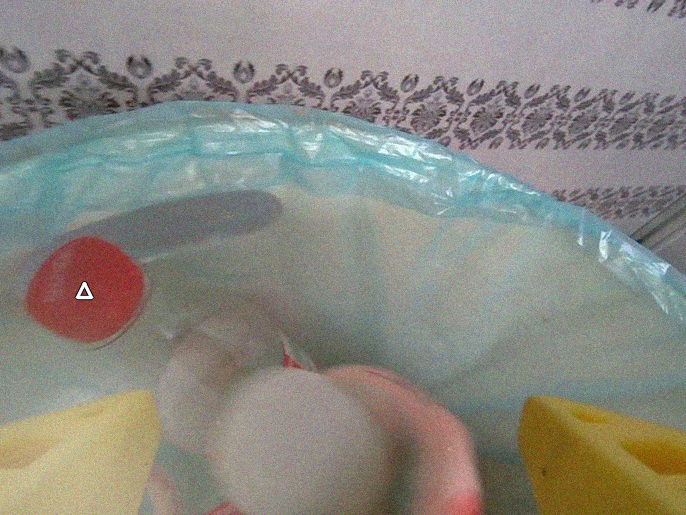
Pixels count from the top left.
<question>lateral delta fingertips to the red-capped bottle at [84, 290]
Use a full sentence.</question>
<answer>In the left-right direction, the red-capped bottle at [84, 290] is displaced from the claw by 72 mm to the left.</answer>
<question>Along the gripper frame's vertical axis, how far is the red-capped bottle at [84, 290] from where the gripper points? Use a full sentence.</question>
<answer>To bring the jaws onto the red-capped bottle at [84, 290] vertically in the wrist view, the gripper should travel 13 mm up.</answer>
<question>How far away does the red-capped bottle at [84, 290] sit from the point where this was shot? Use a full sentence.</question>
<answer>The camera depth at the red-capped bottle at [84, 290] is 118 mm.</answer>
